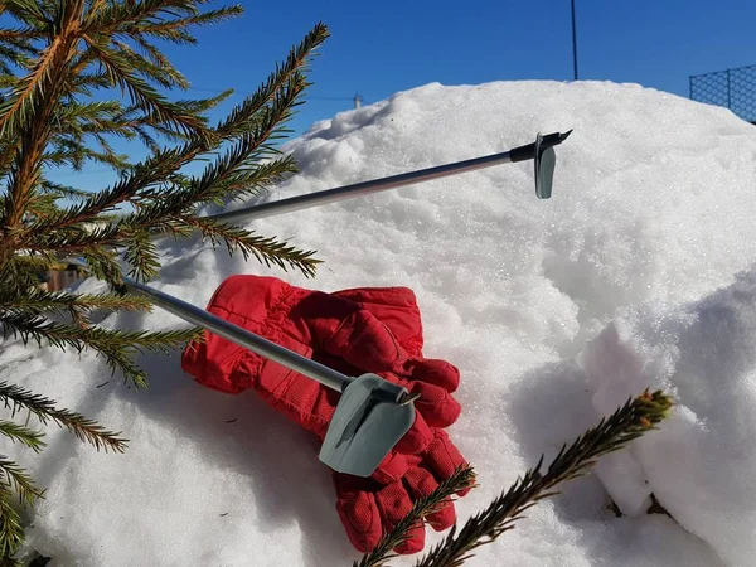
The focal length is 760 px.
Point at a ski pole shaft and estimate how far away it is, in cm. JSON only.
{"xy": [386, 182], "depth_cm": 74.3}
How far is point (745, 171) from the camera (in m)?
1.08
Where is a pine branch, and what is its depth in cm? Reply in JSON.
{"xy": [255, 245], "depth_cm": 56.6}
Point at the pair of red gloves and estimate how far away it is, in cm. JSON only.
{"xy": [355, 354], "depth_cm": 74.8}
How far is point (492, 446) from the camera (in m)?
0.77
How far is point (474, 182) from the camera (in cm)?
105.6
